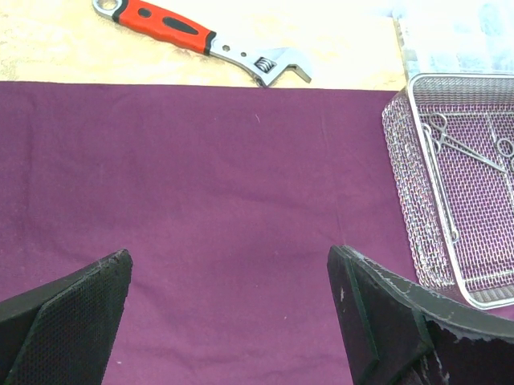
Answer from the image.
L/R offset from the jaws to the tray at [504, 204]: right 329 millimetres
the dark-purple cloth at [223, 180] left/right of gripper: left
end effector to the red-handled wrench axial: 313 millimetres
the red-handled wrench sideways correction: left 110 millimetres
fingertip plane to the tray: 199 millimetres
